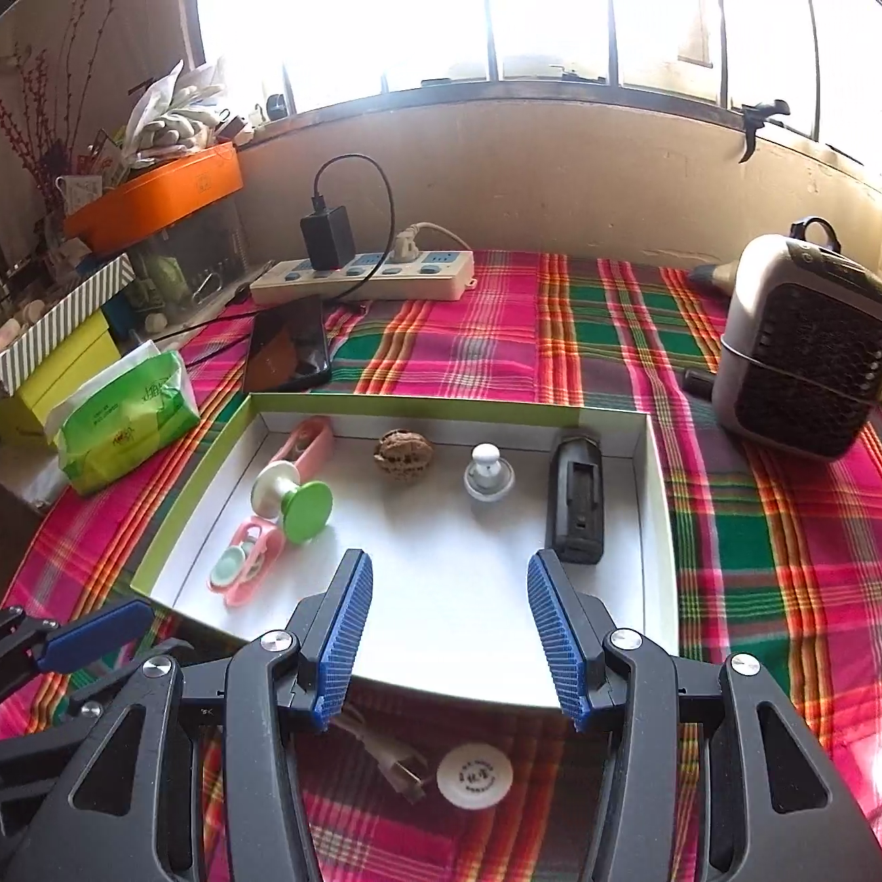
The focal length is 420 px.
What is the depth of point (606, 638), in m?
0.077
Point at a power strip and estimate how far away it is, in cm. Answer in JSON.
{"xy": [427, 285], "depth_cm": 37.3}
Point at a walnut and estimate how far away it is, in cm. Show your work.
Position in the image: (404, 453)
Edges: (384, 435), (422, 473)
Apparent span = √((422 - 384)² + (473 - 435)²) = 54 px
True span ≈ 2.8 cm
Distance from the camera = focal length × true span / apparent span = 420 × 2.8 / 54 = 21.8 cm
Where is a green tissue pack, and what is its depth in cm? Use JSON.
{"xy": [124, 421], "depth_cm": 25.3}
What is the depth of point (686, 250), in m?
0.417
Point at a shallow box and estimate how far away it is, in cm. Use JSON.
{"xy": [660, 516], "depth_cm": 16.5}
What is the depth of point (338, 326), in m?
0.373
